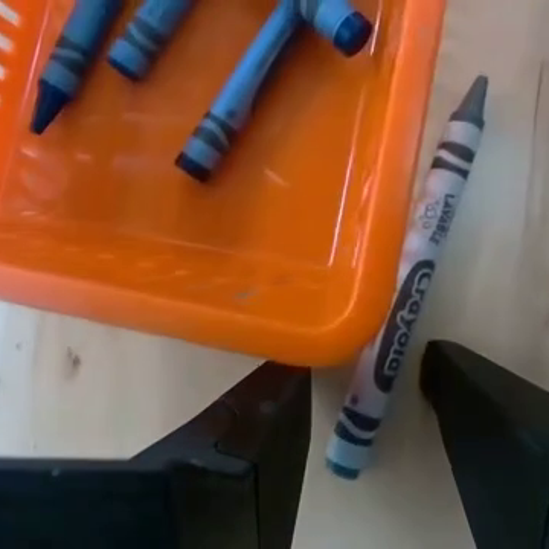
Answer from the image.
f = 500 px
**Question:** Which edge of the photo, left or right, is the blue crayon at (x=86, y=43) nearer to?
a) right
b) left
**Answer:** b

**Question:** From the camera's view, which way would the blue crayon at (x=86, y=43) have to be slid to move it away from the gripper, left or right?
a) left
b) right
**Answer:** a

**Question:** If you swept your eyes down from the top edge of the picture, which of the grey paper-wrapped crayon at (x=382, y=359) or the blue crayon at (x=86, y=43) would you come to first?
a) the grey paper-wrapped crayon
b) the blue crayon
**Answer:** b

